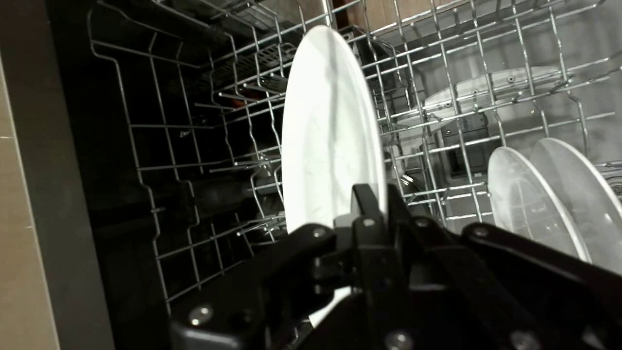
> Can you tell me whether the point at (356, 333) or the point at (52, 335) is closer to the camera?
The point at (356, 333), I think.
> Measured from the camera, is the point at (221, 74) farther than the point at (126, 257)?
yep
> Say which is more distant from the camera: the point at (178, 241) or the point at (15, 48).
The point at (178, 241) is farther.
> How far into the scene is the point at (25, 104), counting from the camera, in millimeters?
Estimated at 270 millimetres.
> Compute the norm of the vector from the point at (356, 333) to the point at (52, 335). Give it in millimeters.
My estimate is 289 millimetres.
